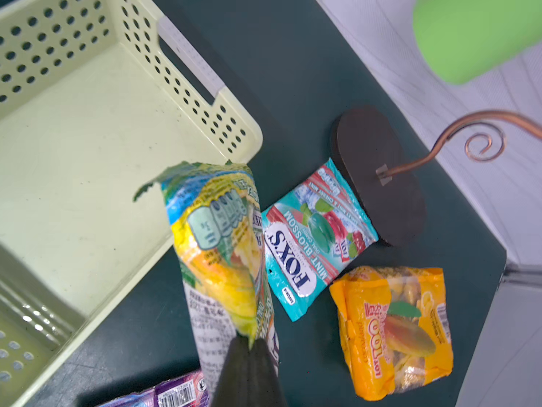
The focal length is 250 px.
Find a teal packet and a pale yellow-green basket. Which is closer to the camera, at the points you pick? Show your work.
Teal packet: at (319, 230), depth: about 33.7 cm
Pale yellow-green basket: at (44, 110), depth: about 25.9 cm
Comparison: 25.9 < 33.7
Closer: pale yellow-green basket
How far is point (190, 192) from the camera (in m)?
0.080
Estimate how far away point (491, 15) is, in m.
0.168
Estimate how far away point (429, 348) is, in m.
0.334
